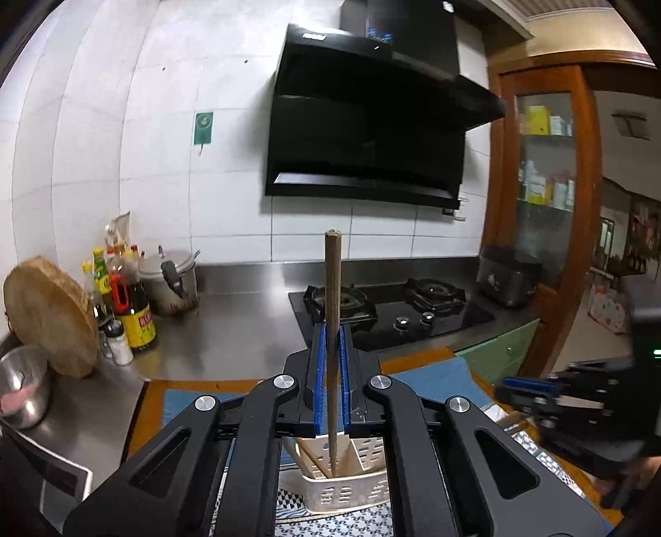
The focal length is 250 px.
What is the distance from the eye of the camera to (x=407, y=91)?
0.735m

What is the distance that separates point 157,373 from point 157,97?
977 millimetres

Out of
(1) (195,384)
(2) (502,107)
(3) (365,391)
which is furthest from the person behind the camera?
(2) (502,107)

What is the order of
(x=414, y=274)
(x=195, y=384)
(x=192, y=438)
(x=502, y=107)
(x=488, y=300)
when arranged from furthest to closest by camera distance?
(x=414, y=274), (x=488, y=300), (x=502, y=107), (x=195, y=384), (x=192, y=438)

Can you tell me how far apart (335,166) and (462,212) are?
0.758 metres

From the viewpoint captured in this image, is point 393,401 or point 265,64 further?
point 265,64

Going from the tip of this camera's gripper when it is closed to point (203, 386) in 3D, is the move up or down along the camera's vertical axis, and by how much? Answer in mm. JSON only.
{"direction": "down", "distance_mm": 229}

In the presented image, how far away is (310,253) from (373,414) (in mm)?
991

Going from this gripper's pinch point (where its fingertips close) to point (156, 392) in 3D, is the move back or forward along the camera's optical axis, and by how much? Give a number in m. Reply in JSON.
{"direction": "forward", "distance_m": 0.280}

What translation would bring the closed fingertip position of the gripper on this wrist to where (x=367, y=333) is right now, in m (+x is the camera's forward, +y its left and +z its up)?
(0.634, -0.107, -0.168)

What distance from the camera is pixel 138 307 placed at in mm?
524

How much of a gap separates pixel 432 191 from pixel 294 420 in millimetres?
1164

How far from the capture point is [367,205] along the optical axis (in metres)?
1.057

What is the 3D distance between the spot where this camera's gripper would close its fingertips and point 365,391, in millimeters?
55

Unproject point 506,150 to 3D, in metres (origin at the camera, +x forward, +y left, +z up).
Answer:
(1.078, -0.975, 0.657)

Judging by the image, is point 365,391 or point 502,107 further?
point 502,107

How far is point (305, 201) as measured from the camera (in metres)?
0.976

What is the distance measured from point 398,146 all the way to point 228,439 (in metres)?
1.062

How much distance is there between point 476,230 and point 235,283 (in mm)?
1292

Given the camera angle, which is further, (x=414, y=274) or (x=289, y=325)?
(x=414, y=274)

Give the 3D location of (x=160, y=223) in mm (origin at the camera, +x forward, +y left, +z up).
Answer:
(819, 674, 172)

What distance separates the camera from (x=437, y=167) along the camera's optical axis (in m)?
1.009

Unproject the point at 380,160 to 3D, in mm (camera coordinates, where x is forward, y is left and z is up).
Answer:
(932, -186, 419)

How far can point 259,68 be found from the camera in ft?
2.425

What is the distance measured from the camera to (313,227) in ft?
3.344

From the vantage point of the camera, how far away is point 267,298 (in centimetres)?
95.2

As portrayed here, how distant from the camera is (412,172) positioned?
0.989 m
